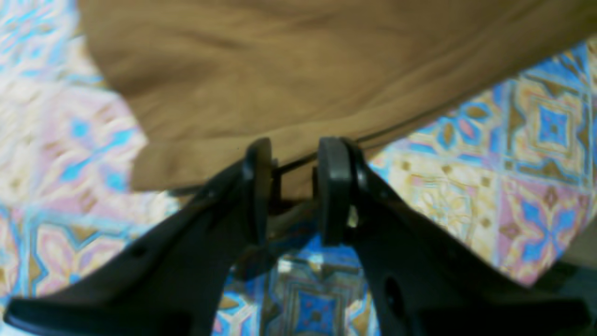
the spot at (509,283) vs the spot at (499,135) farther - the spot at (499,135)
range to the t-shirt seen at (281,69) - 7.8 inches
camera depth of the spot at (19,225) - 7.3 inches
